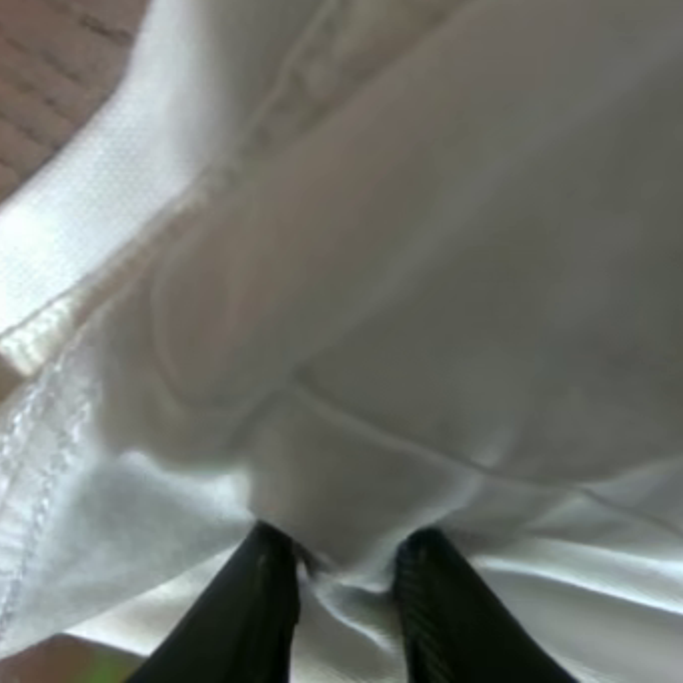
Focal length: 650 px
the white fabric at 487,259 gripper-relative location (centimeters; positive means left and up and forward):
[-1, 5, -1]
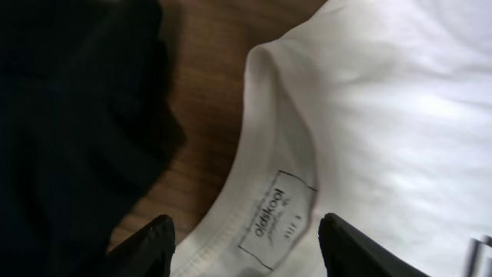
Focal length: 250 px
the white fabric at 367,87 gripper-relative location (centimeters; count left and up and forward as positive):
[-8, 3, 10]
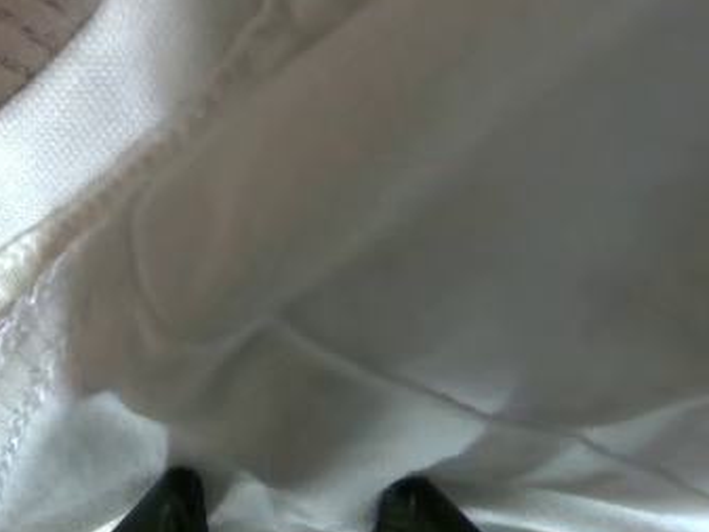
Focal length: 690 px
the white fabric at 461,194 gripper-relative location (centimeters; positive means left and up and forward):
[-2, 5, -1]
